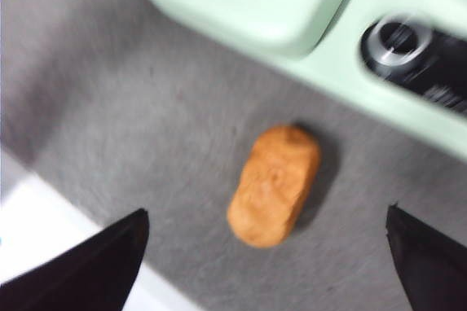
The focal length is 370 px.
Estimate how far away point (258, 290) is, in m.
0.293
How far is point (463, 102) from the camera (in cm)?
22.1
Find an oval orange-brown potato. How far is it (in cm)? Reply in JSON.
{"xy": [275, 186], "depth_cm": 25.6}
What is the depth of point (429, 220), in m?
0.266
